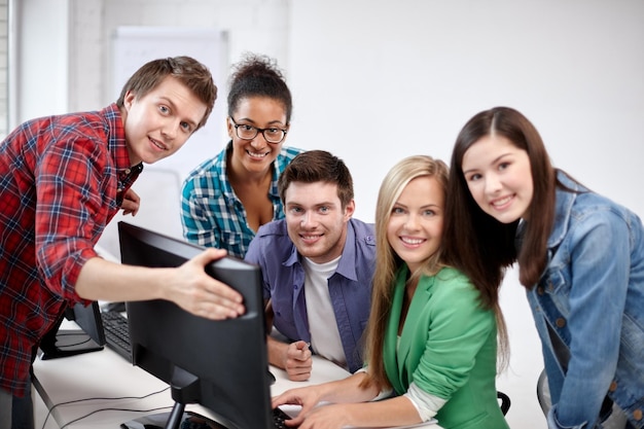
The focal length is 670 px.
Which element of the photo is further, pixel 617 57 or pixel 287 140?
pixel 287 140

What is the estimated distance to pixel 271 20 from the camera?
3611 millimetres

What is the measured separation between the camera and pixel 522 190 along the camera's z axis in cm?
136

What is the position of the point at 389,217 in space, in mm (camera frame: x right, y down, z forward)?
(155, 7, 1554)

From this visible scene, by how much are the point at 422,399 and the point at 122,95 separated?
0.95m

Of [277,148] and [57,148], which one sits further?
[277,148]

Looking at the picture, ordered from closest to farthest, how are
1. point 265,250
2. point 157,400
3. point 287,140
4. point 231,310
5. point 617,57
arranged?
1. point 231,310
2. point 157,400
3. point 265,250
4. point 617,57
5. point 287,140

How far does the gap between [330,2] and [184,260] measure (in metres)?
2.45

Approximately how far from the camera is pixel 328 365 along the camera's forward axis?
184cm

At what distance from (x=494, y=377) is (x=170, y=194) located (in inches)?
101

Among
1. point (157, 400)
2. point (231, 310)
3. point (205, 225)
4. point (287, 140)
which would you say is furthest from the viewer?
point (287, 140)

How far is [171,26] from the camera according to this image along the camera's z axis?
3.64 meters

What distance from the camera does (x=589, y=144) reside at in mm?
2959

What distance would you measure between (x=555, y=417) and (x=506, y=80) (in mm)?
1949

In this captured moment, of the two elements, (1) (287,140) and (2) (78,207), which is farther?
(1) (287,140)

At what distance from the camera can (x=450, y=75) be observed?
10.3ft

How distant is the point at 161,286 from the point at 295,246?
32.0 inches

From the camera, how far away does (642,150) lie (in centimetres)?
289

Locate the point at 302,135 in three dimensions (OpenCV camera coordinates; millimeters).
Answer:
(-97, -403, 3434)

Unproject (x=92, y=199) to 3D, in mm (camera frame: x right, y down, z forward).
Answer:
(-426, -29, 1249)

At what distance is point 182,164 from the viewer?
3.77 metres

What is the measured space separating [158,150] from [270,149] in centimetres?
68

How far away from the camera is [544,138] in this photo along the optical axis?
3.01 metres
